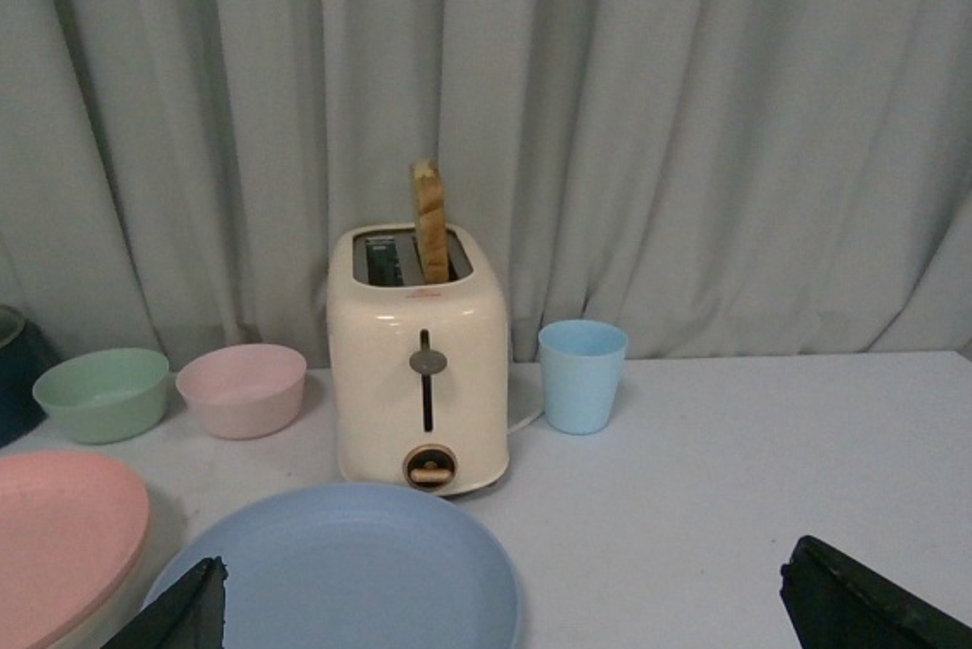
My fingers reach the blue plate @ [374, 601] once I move 4.0 centimeters to the left, 25.9 centimeters down and 24.4 centimeters forward.
